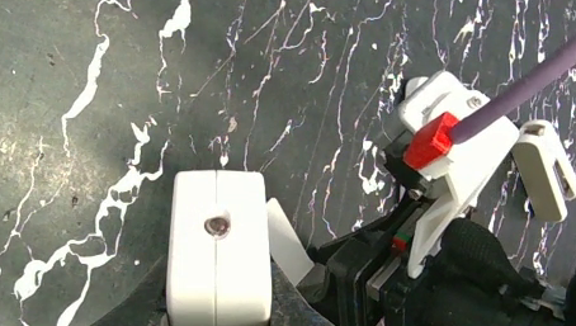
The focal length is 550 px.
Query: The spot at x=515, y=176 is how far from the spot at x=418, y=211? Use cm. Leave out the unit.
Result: 34.8
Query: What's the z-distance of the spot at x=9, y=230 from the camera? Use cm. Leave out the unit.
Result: 24.7
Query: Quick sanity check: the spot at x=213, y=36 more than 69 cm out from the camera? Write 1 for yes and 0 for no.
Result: 0
